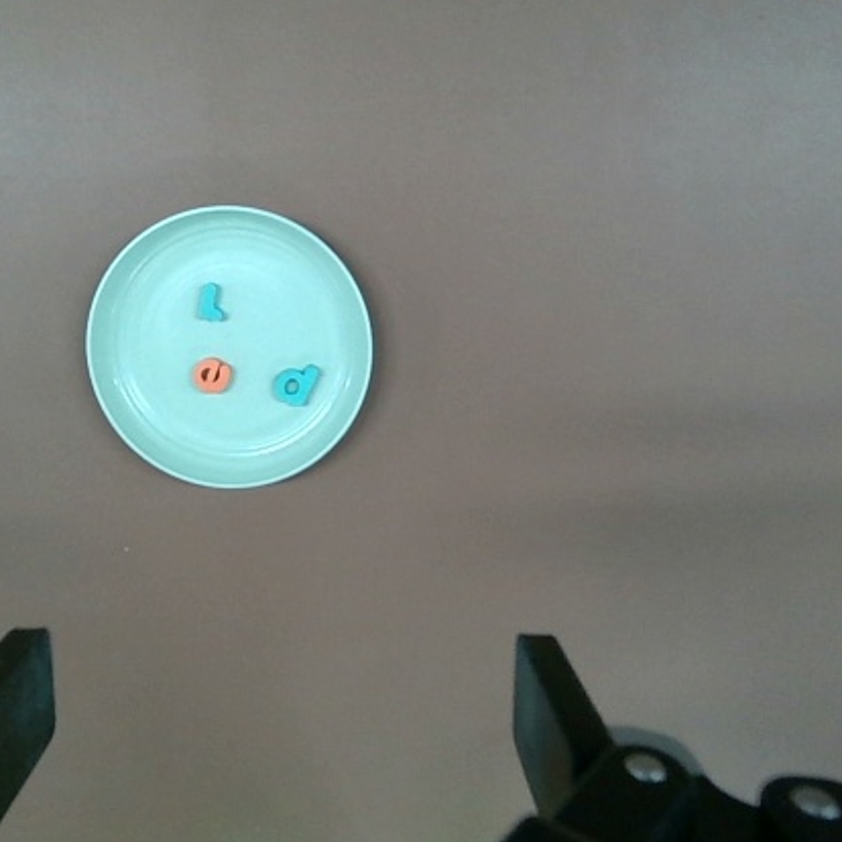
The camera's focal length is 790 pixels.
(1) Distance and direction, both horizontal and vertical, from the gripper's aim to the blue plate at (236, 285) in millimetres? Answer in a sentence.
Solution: Go 60 millimetres to the left and 70 millimetres up.
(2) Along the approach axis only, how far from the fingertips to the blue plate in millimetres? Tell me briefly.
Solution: About 408 millimetres along the axis.
